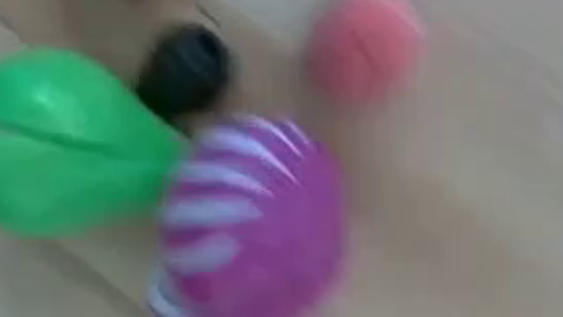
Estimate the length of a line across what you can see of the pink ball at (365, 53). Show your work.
True span ≈ 2.6 cm
Edges: (334, 3), (391, 93)
Apparent span = sqrt((391 - 334)^2 + (93 - 3)^2) = 107 px
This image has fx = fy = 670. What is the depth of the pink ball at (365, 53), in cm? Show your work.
Depth = focal length * true span / apparent span = 670 * 2.6 / 107 = 16.3 cm
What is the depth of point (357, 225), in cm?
18.8
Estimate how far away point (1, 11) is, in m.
0.207
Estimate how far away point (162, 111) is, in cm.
18.4
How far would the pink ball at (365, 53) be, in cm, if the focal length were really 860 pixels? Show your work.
Depth = focal length * true span / apparent span = 860 * 2.6 / 107 = 20.9 cm
